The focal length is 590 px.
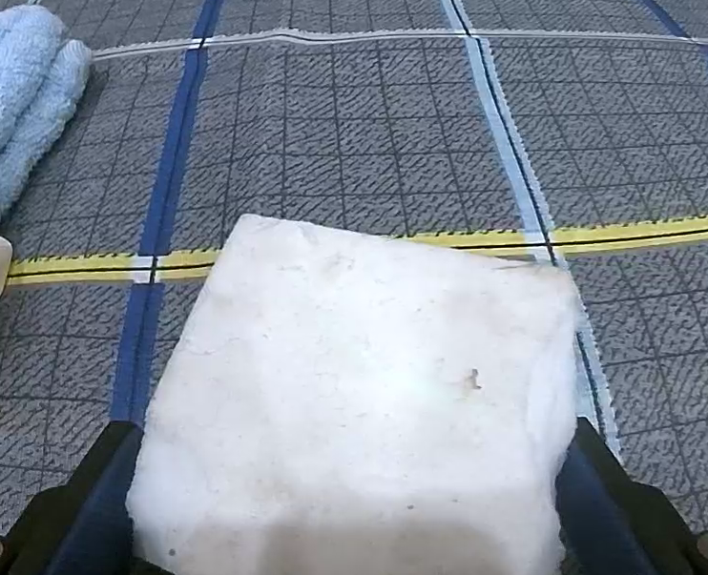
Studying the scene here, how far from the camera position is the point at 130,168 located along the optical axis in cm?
16.8

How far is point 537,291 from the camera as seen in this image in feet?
0.340

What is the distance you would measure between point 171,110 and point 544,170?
12.2 centimetres

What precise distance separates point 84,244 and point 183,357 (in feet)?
0.236

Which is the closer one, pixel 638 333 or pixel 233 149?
pixel 638 333

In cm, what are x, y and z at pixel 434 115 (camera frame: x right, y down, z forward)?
(2.6, -5.4, 17.9)

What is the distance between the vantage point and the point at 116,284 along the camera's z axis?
0.467 feet

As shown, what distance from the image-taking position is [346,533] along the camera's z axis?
8.2cm

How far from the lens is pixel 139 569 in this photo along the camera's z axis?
0.101 meters

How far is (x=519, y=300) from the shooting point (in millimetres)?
103

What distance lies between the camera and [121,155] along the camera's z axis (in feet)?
0.564

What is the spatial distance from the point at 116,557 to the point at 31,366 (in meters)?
0.065

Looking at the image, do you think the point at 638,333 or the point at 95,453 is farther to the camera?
the point at 638,333

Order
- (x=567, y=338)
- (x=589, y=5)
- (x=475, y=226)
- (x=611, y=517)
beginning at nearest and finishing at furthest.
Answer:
(x=611, y=517) < (x=567, y=338) < (x=475, y=226) < (x=589, y=5)

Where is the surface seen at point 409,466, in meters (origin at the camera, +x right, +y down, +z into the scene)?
(0.009, 0.027, 0.087)

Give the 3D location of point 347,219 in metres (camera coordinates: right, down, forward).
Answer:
(-0.002, -0.018, 0.154)

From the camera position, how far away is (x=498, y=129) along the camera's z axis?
0.176 metres

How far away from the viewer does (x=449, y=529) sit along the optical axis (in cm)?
8.1

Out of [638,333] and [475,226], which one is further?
[475,226]

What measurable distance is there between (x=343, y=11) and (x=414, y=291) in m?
0.163

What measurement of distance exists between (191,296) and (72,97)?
0.321 ft

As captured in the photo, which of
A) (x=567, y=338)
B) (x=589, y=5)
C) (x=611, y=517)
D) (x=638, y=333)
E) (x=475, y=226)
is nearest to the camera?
(x=611, y=517)

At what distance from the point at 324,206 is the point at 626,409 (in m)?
0.092
